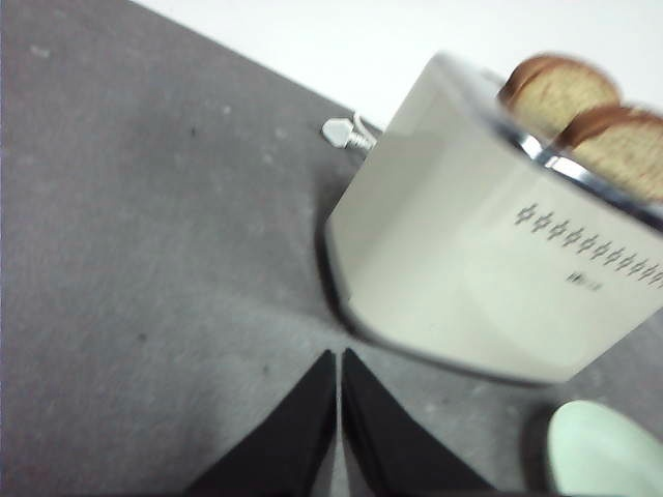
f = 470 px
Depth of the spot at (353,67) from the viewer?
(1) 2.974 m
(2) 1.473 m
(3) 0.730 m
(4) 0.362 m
(3) 0.730 m

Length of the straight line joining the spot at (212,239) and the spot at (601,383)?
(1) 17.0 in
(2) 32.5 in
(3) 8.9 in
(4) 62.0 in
(1) 17.0 in

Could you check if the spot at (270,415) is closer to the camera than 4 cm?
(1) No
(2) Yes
(1) No

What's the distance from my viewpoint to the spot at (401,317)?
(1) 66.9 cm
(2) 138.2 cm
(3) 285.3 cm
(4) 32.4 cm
(4) 32.4 cm

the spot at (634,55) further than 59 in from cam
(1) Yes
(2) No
(2) No

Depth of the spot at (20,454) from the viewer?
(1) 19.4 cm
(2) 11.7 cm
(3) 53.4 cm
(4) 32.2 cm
(1) 19.4 cm

